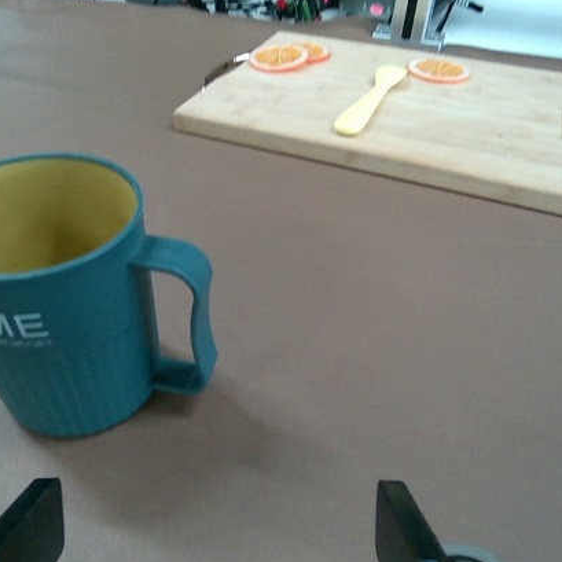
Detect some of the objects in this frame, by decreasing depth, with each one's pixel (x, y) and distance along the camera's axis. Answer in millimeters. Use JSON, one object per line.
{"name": "orange slice", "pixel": [316, 52], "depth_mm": 540}
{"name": "orange slice", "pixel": [285, 57], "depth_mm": 521}
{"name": "orange slice", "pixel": [426, 69], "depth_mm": 510}
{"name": "yellow butter knife", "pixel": [351, 121], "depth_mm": 417}

